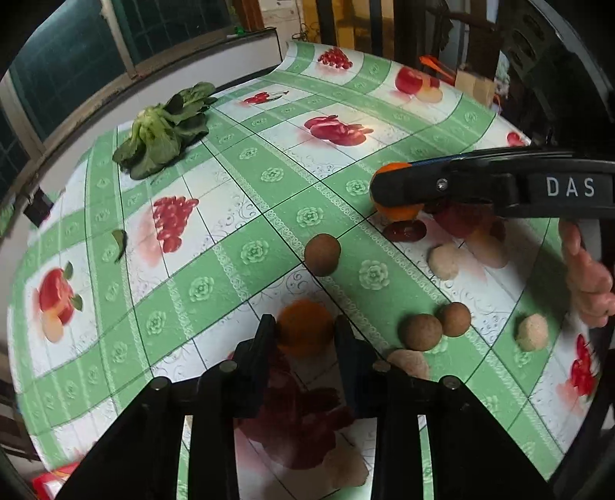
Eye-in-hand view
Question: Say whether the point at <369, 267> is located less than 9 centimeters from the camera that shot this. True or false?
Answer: False.

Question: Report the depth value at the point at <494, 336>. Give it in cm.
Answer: 11.4 centimeters.

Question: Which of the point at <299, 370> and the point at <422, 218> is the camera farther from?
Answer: The point at <422, 218>.

